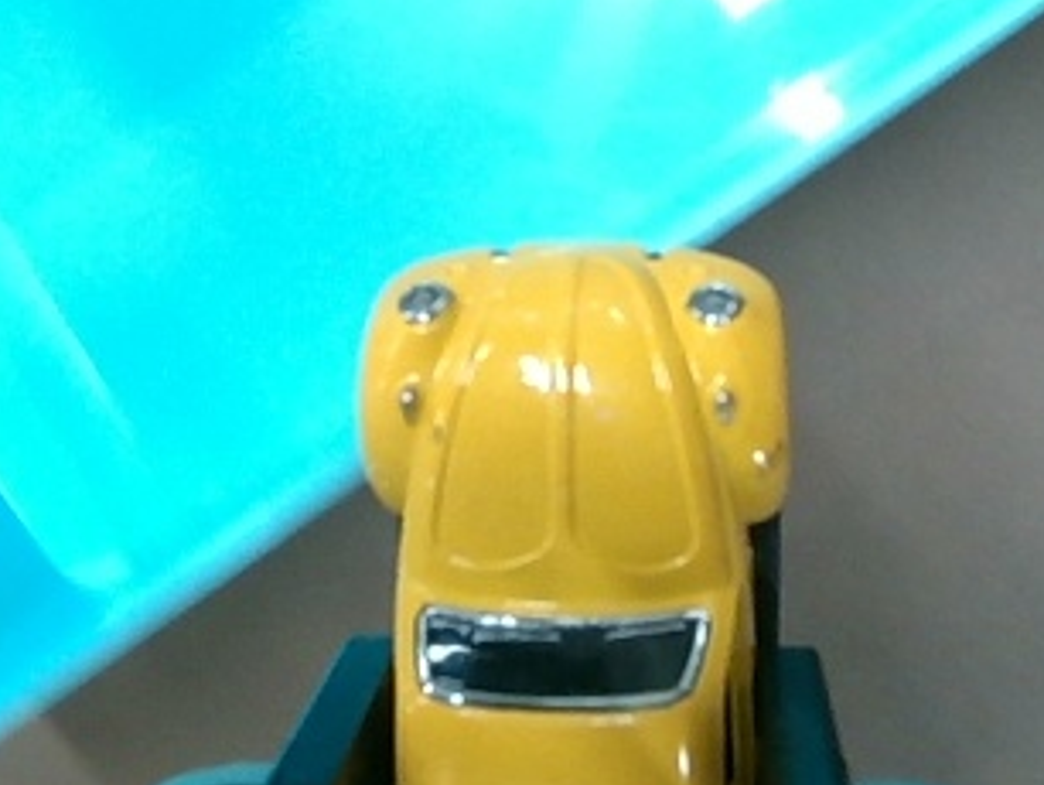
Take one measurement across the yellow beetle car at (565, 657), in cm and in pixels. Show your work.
Physical size ≈ 3.8 cm
Edges: (397, 657), (759, 657)
Size in the image = 759 - 397 = 362 px
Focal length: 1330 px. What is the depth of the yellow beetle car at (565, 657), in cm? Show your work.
Distance = focal length × physical size / size in the image = 1330 × 3.8 / 362 = 14.0 cm
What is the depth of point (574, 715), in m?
0.133
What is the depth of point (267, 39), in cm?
33.2
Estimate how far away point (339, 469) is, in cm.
23.8
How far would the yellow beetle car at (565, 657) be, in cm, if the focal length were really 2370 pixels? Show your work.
Distance = focal length × physical size / size in the image = 2370 × 3.8 / 362 = 24.9 cm
